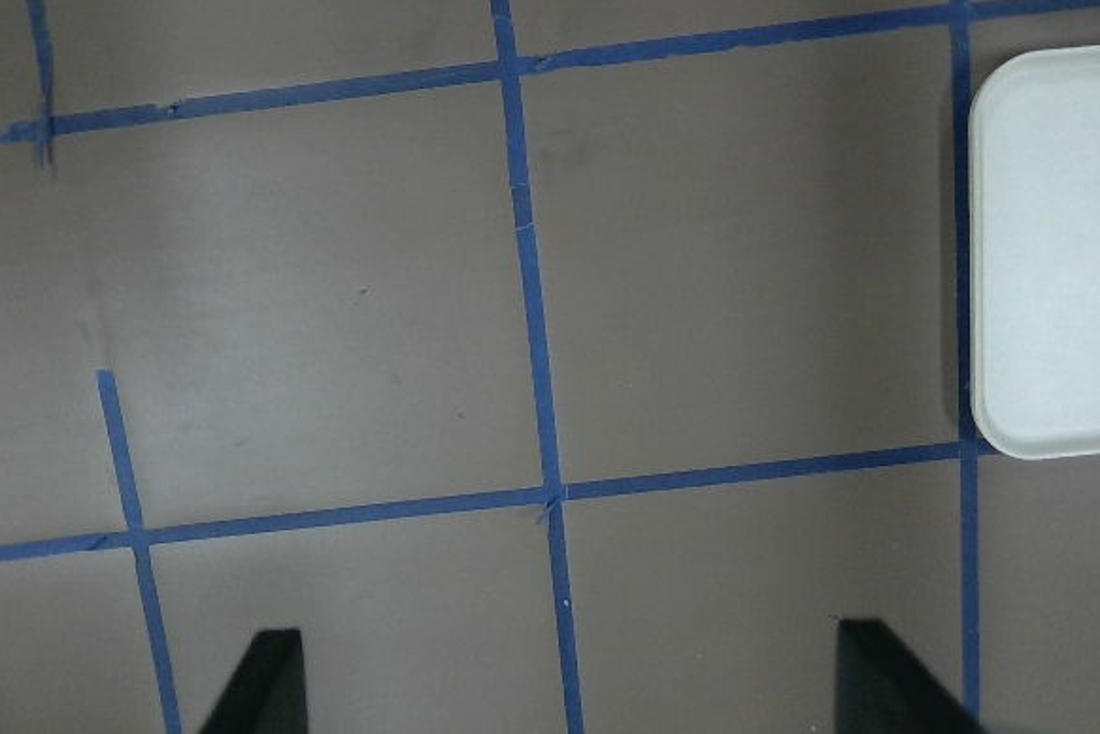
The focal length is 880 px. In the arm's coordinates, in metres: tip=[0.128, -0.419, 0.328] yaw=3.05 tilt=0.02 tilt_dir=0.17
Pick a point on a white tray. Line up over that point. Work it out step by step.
White tray: at (1034, 119)
Going straight down, the gripper lands at: (532, 361)
Offset right in the picture ≈ 0.272 m
Offset up in the picture ≈ 0.127 m
Picture right, in the arm's axes = (cos(yaw), sin(yaw)) = (cos(3.05), sin(3.05)) = (-0.996, 0.091)
Picture up, in the arm's axes = (-sin(yaw), cos(yaw)) = (-0.091, -0.996)
Move = offset right × picture right + offset up × picture up = 0.272 × (-0.996, 0.091) + 0.127 × (-0.091, -0.996) = (-0.282, -0.102) m
Target = tip + move = (0.128, -0.419) + (-0.282, -0.102) = (-0.154, -0.521) m
Distance to move = √((-0.282)² + (-0.102)²) = 0.300 m
Lined up already (within 0.02 m)? 0.300 ≥ 0.02, so no
